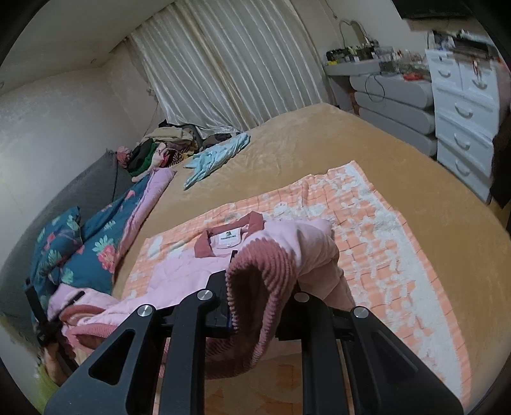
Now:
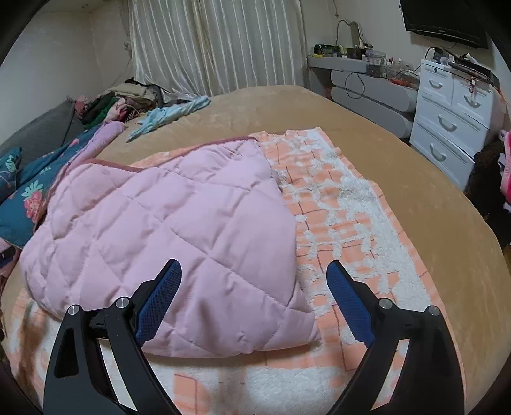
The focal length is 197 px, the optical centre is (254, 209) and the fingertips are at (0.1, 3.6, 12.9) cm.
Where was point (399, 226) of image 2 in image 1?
[418, 245]
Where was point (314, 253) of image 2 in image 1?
[358, 277]
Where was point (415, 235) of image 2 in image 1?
[429, 251]
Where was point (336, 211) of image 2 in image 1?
[372, 242]
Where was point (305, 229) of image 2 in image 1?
[352, 260]
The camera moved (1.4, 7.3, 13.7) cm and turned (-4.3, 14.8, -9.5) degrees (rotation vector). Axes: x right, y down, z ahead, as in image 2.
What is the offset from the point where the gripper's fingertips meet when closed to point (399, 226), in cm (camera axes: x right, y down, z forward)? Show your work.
Match in image 1: (418, 245)
Lens distortion: too large to triangulate
Depth ≈ 23.8 cm
Right of the camera ≈ 22.2 cm
Down from the camera ≈ 2.5 cm
From the fingertips = (right, down, depth) − fingertips = (22.2, 2.5, 23.8) − (0.1, 3.6, 12.9) = (22.1, -1.1, 10.9) cm
Would the fingertips close on that exact spot? no
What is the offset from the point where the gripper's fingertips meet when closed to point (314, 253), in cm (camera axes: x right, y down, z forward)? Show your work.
Match in image 1: (358, 277)
Lens distortion: too large to triangulate
Depth ≈ 23.6 cm
Right of the camera ≈ 7.6 cm
Down from the camera ≈ 5.6 cm
From the fingertips = (right, down, depth) − fingertips = (7.6, 5.6, 23.6) − (0.1, 3.6, 12.9) = (7.5, 2.0, 10.7) cm
Would the fingertips close on that exact spot? no
